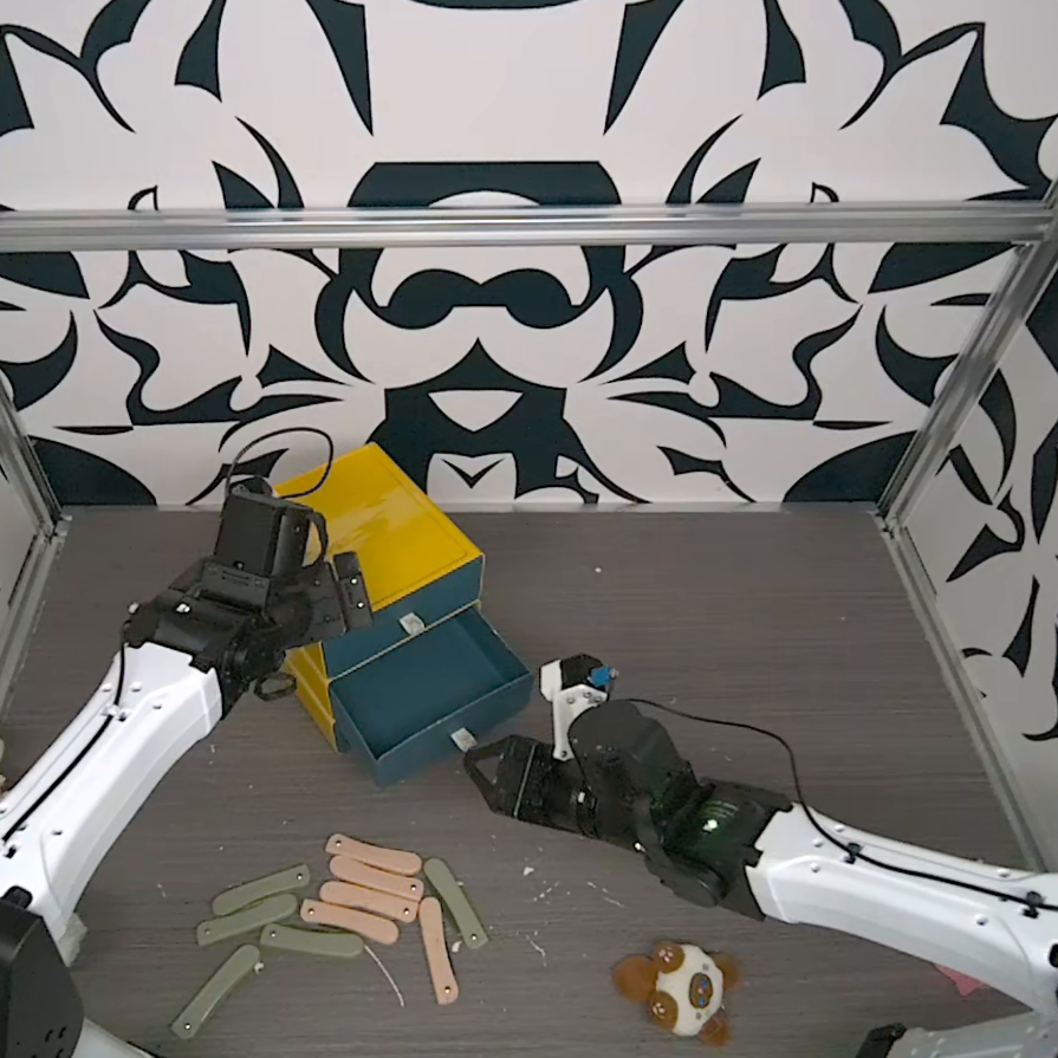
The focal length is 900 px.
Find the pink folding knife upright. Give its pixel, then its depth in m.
(442, 971), 0.844 m
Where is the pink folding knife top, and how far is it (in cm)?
(369, 850), 91.5 cm
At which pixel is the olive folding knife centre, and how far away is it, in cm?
(304, 940), 86.4 cm
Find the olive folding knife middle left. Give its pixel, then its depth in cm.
(280, 908), 87.7 cm
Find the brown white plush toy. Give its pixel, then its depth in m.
(685, 987), 0.808 m
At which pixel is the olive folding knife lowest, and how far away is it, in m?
(226, 977), 0.840 m
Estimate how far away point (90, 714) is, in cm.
51.8
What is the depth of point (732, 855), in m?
0.586
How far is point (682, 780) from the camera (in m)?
0.641
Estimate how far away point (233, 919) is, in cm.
87.3
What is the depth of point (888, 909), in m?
0.515
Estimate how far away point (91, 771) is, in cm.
49.0
